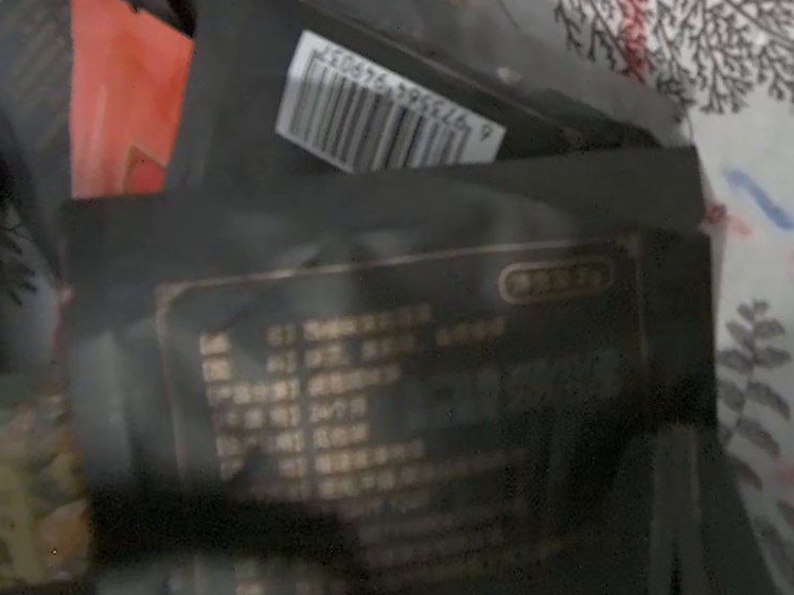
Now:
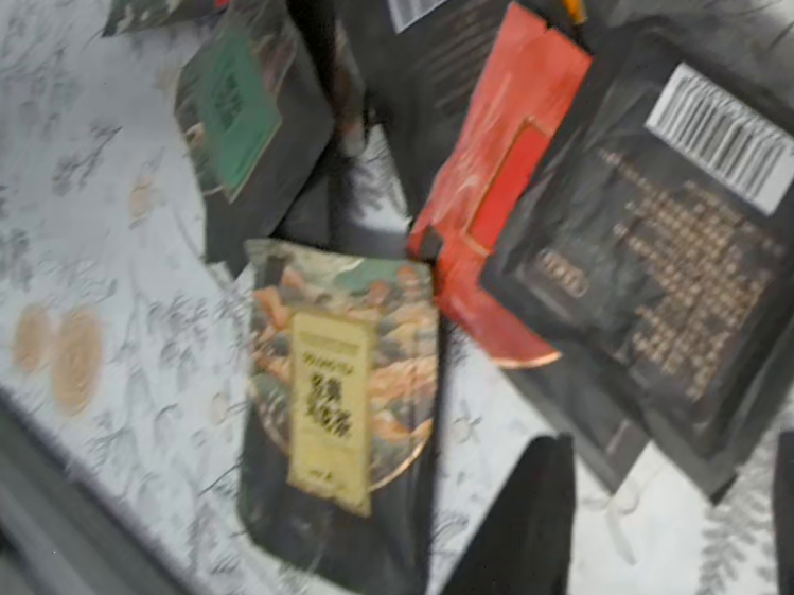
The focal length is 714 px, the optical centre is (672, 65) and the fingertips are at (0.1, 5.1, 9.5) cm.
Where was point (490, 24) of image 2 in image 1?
[64, 19]
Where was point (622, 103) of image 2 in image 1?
[242, 103]
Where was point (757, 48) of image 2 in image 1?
out of view
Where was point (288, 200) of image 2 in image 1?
out of view
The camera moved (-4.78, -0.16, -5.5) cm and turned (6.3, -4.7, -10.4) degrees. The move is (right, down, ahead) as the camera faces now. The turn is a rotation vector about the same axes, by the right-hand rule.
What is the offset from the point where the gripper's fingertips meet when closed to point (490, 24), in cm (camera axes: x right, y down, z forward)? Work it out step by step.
In image 1: (64, 19)
Lens distortion: small
Without the rotation = (64, 19) rotated by (-6.3, 4.7, 10.4) degrees = (173, 1)
Parallax in x = 173 - 490 = -317 px
Pixels from centre = 173 - 672 = -499 px
Depth = (focal length * move right - pixels from centre * move ahead) / parallax = (714 * (-4.78) - (-499) * (-5.5)) / (-317) = (-3412.92 - 2744.5) / (-317) = -6157.42 / (-317) = 19.4 cm
Right of the camera = (x - centre x) * depth / focal length = (490 - 672) * 19.4 / 714 = -4.9 cm
Down from the camera = (y - centre y) * depth / focal length = (24 - 65) * 19.4 / 714 = -1.1 cm
Offset = (right, down, depth) - fingertips = (-4.9, -1.1, 19.4) - (0.1, 5.1, 9.5) = (-5.0, -6.2, 9.9) cm
If I closed now, would that point be between the fingertips? no
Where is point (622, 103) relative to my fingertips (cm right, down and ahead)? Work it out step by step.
In image 1: (242, 103)
Lens distortion: small
Without the rotation = (242, 103) rotated by (-6.3, 4.7, 10.4) degrees = (309, 108)
Parallax in x = 309 - 622 = -313 px
Pixels from centre = 309 - 672 = -363 px
Depth = (focal length * move right - pixels from centre * move ahead) / parallax = (714 * (-4.78) - (-363) * (-5.5)) / (-313) = (-3412.92 - 1996.5) / (-313) = -5409.42 / (-313) = 17.3 cm
Right of the camera = (x - centre x) * depth / focal length = (622 - 672) * 17.3 / 714 = -1.2 cm
Down from the camera = (y - centre y) * depth / focal length = (103 - 65) * 17.3 / 714 = 0.9 cm
Offset = (right, down, depth) - fingertips = (-1.2, 0.9, 17.3) - (0.1, 5.1, 9.5) = (-1.3, -4.2, 7.8) cm
If I closed now, would that point be between the fingertips? no
